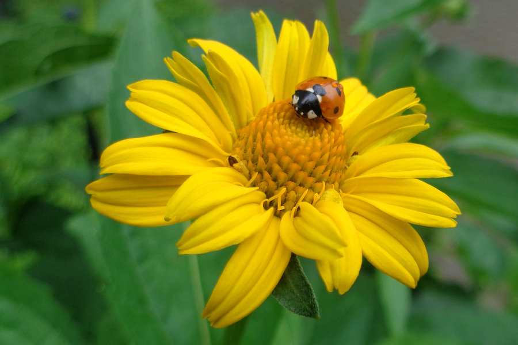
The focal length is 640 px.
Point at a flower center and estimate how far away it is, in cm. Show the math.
Pixel: (289, 156)
Endpoints: (235, 142), (345, 169)
Size in pixels = √((345 - 235)² + (169 - 142)²) = 113 px
Actual size ≈ 1.6 cm
Distance from the camera = focal length × actual size / size in pixels = 640 × 1.6 / 113 = 9.1 cm
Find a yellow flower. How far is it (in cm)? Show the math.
Pixel: (276, 169)
Endpoints: (109, 146), (457, 210)
Size in pixels = √((457 - 109)² + (210 - 146)²) = 354 px
Actual size ≈ 4.6 cm
Distance from the camera = focal length × actual size / size in pixels = 640 × 4.6 / 354 = 8.3 cm
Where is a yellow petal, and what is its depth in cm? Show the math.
Pixel: (159, 156)
Endpoints: (101, 158), (225, 156)
Size in pixels = √((225 - 101)² + (158 - 156)²) = 124 px
Actual size ≈ 1.5 cm
Distance from the camera = focal length × actual size / size in pixels = 640 × 1.5 / 124 = 7.7 cm
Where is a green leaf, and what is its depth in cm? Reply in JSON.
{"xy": [296, 291], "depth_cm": 7.7}
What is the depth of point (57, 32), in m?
0.131
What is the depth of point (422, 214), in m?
0.080
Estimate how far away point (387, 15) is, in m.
0.123
